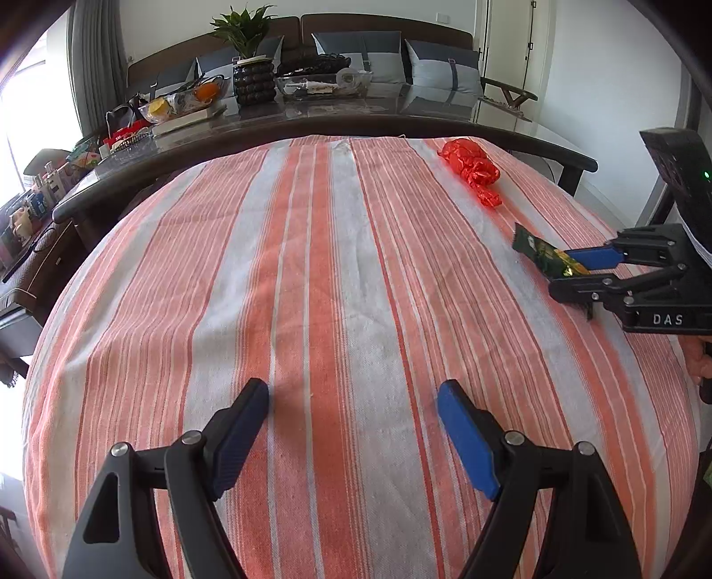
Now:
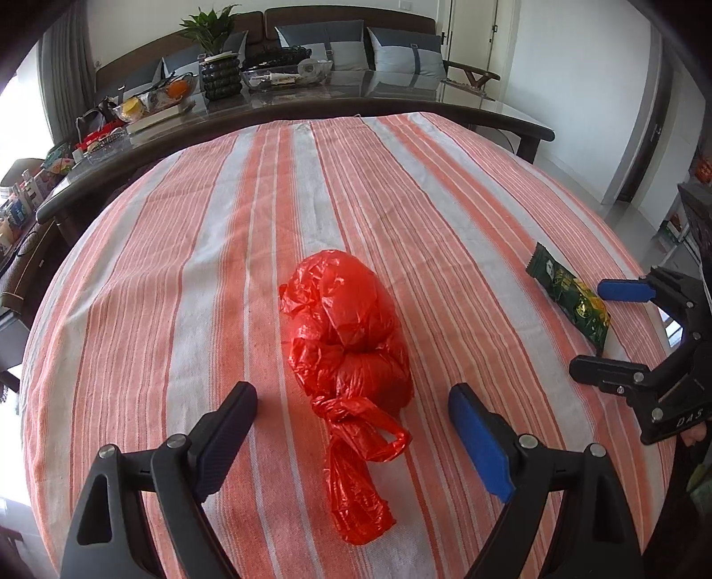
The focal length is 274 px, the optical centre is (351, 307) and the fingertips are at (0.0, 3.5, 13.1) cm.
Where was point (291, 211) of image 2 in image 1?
[329, 264]
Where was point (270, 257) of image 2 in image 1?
[301, 332]
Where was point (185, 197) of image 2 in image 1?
[203, 226]
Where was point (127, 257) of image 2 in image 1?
[132, 297]
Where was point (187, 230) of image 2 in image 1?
[201, 274]
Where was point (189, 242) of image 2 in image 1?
[203, 292]
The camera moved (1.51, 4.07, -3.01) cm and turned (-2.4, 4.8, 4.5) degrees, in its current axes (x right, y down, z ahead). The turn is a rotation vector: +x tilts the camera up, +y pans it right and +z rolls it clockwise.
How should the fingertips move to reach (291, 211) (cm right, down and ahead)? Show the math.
Same point in image 1: (329, 264)
Lens distortion: too large to triangulate
Depth by eye ≈ 19.2 cm
Right of the camera ≈ -4.4 cm
Down from the camera ≈ -7.2 cm
From the fingertips = (right, down, depth) − fingertips = (-4.4, -7.2, 19.2) − (0.0, 3.5, 13.1) = (-4.4, -10.7, 6.1) cm
Between the fingers? no
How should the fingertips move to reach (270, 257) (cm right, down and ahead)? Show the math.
Same point in image 1: (301, 332)
Lens distortion: small
With the camera's turn undone = (301, 332) rotated by (2.4, -4.8, -4.5) degrees = (279, 326)
Disparity in y = 326 − 257 = 69 px
Pixels from centre = 326 − 307 = 19 px
Depth = (focal length × move down − pixels from centre × move ahead) ÷ disparity = (274 × 4.07 − 19 × (-3.01)) ÷ 69 = (1115.18 − (-57.19)) ÷ 69 = 1172.37 ÷ 69 = 17.0 cm
Right of the camera ≈ -5.3 cm
Down from the camera ≈ -3.3 cm
From the fingertips = (right, down, depth) − fingertips = (-5.3, -3.3, 17.0) − (0.0, 3.5, 13.1) = (-5.3, -6.8, 3.9) cm
Between the fingers? no
